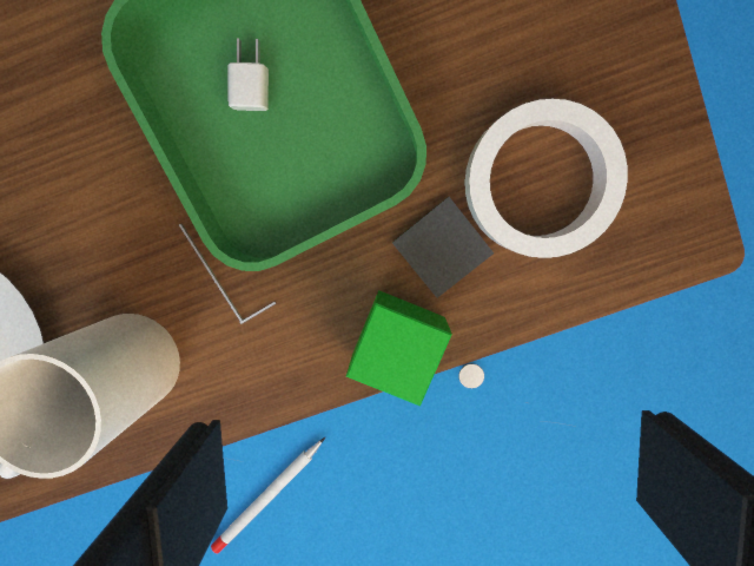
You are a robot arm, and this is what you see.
the tile at pixel <443, 247> side relative to gripper (left/right): Right
Wrist-cam up/down from the tool axis toward the roll of tape at pixel <602, 166>: Up
the tray at pixel <283, 150> vertical displacement from gripper boresight, wrist camera: Up: 0.083 metres
